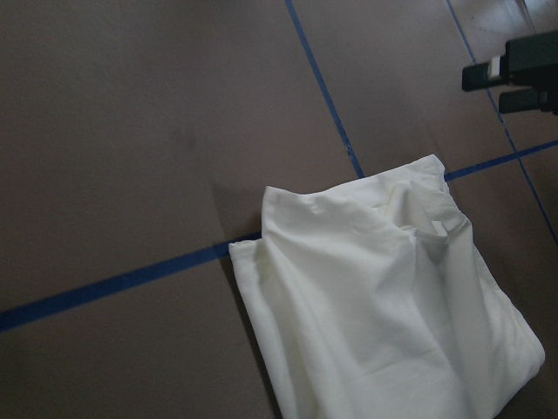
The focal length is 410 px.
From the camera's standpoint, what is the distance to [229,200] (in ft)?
1.051

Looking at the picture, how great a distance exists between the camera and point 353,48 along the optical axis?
0.489m

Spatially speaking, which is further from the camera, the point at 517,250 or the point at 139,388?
the point at 517,250

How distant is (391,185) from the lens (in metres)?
0.436

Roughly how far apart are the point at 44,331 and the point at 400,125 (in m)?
0.426

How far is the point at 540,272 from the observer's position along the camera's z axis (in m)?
0.586

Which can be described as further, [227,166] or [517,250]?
[517,250]

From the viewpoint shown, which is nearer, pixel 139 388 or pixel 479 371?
pixel 139 388

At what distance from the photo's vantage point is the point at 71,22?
0.951 feet

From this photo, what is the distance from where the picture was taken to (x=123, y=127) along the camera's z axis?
0.288 meters

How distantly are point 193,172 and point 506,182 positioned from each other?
511mm

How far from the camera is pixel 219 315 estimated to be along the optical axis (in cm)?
28.6

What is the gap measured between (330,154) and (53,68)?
0.245 metres

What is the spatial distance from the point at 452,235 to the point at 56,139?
1.283ft

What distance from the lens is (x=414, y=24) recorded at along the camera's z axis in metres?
0.602

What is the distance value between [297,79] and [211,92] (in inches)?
4.24

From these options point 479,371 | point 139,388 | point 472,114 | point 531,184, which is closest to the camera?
point 139,388

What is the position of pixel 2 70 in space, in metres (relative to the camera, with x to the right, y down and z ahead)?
(-0.174, -0.089, 0.253)

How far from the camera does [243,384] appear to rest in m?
0.281

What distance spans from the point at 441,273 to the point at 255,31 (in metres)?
0.319

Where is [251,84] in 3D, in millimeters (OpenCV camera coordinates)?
(-26, -117, 373)

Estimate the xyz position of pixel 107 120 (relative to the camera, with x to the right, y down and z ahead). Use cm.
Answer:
(-12.0, -6.4, 28.3)

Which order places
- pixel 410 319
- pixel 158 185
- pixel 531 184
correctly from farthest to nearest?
pixel 531 184, pixel 410 319, pixel 158 185
